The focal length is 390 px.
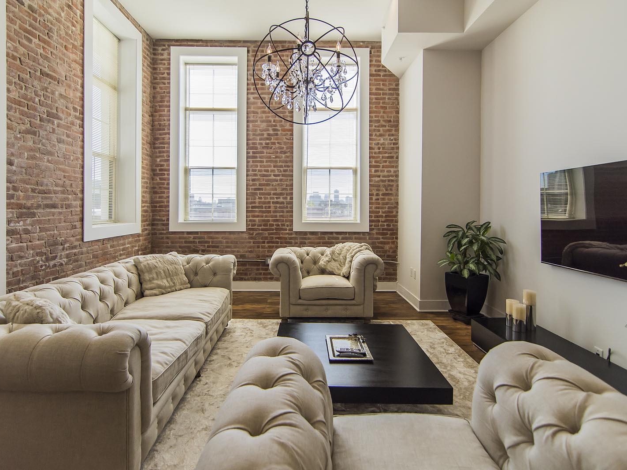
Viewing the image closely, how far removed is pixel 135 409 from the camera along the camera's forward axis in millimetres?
1716

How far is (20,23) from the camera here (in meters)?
3.13

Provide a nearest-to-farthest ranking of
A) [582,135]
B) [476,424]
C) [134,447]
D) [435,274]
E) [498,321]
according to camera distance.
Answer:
1. [476,424]
2. [134,447]
3. [582,135]
4. [498,321]
5. [435,274]

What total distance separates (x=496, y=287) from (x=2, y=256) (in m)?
4.78

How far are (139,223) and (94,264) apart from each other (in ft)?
3.96

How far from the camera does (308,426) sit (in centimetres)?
93

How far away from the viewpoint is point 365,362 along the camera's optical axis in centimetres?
256

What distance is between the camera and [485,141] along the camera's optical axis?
15.6 ft

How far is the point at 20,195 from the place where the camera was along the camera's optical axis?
3156mm

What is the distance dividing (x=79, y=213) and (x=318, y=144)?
345 cm

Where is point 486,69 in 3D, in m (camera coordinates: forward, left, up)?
(4.72, -2.09, 2.01)

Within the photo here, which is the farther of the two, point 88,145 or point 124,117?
point 124,117

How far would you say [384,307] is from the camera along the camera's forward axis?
16.9ft

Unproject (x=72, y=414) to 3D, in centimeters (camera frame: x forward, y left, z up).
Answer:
(161, 101, -75)

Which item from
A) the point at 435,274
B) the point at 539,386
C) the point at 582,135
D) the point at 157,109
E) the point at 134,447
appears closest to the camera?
the point at 539,386

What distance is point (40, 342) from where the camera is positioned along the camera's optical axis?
1563mm

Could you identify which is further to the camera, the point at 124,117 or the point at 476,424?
the point at 124,117

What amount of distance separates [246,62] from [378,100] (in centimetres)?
209

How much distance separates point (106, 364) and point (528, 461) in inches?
59.0

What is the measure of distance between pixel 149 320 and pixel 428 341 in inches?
100

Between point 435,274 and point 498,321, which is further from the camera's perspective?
point 435,274

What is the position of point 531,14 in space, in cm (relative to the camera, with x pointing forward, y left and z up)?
(374, -209, 212)

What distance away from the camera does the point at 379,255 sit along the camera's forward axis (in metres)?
6.13
